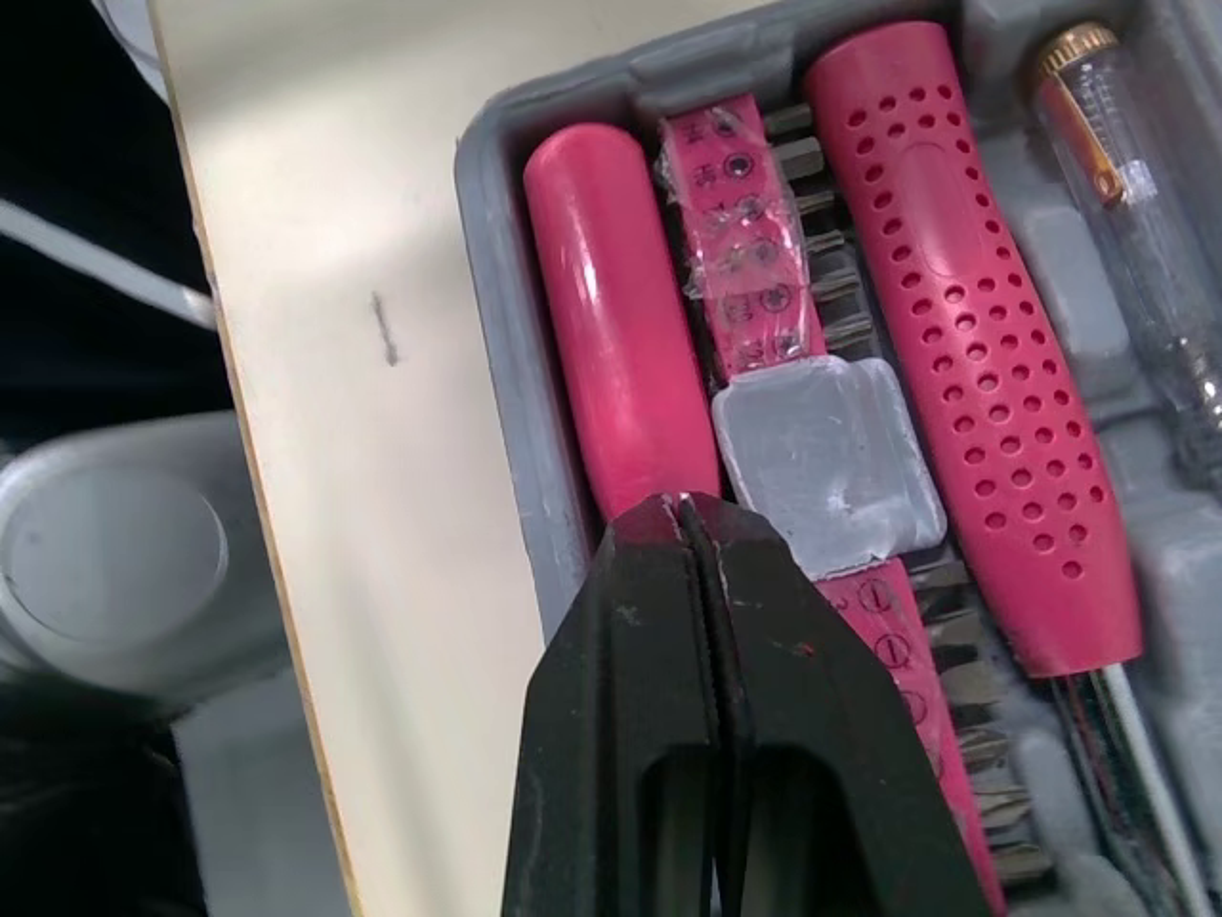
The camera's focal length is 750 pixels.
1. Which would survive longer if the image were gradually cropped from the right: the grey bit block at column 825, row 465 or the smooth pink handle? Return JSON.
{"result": "the smooth pink handle"}
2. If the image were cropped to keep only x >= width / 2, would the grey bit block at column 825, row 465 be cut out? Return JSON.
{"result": "no"}
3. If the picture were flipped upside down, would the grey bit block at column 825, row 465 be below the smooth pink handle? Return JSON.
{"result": "no"}
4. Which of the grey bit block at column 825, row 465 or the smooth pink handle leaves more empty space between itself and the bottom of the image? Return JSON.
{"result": "the smooth pink handle"}
